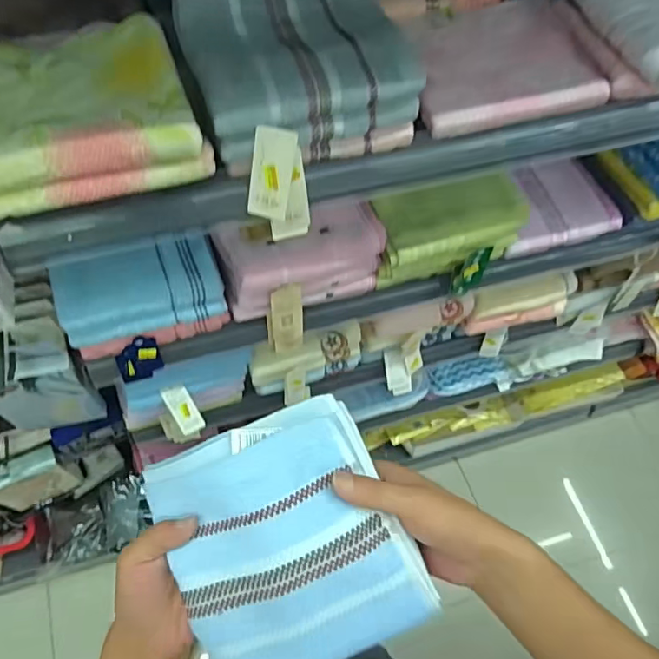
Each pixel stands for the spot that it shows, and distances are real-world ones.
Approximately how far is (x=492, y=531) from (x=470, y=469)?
2121mm

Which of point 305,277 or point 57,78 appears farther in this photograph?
point 305,277

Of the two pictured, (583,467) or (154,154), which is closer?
(154,154)

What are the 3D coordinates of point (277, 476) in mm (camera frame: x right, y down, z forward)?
(-36, 99, 342)

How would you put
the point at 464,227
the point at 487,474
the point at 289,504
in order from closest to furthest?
1. the point at 289,504
2. the point at 464,227
3. the point at 487,474

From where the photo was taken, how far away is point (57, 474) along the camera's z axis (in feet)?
3.063

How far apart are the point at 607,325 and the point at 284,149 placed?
113.3 centimetres

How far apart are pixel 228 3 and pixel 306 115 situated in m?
0.140

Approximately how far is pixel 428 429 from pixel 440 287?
81.1cm

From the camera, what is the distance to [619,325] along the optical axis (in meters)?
1.374

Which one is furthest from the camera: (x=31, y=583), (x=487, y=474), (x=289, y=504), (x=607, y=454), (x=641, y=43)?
(x=487, y=474)

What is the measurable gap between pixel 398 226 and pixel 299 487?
1.399 ft

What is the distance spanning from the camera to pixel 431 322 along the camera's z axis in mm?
891

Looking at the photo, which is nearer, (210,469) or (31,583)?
(210,469)

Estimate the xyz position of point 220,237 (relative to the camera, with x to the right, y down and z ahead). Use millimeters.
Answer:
(-130, -106, 610)

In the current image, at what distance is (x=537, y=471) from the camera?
2.198 metres

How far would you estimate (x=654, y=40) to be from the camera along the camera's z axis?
550mm

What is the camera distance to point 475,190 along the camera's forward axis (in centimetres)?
69.8

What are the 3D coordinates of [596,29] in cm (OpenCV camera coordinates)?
(26.8, -30.3, 58.9)

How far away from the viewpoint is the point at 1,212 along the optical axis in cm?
39.2

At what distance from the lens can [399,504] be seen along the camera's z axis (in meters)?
0.352

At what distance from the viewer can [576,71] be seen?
568mm

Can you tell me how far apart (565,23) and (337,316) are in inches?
16.68
